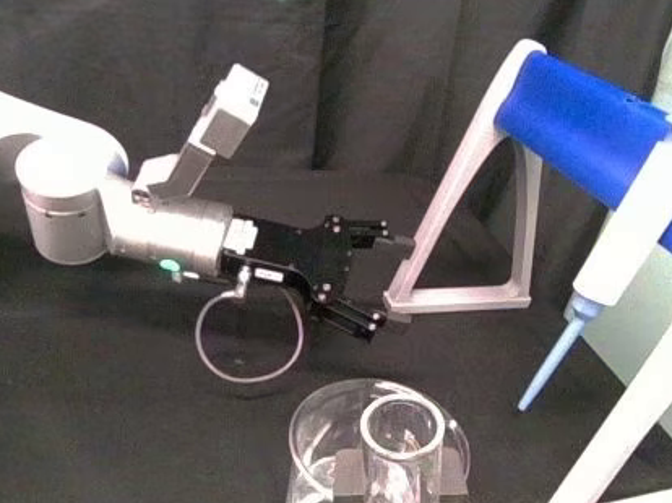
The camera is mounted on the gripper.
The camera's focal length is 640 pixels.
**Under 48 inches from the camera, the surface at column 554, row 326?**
Yes

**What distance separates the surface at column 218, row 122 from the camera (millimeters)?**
The camera is 384 millimeters from the surface at column 218, row 122.

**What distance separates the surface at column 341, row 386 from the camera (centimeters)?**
Roughly 36.5 centimeters.

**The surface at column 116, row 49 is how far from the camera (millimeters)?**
827 millimeters or so.

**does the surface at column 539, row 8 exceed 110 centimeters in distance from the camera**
No

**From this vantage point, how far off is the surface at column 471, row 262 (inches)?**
The depth is 30.7 inches.

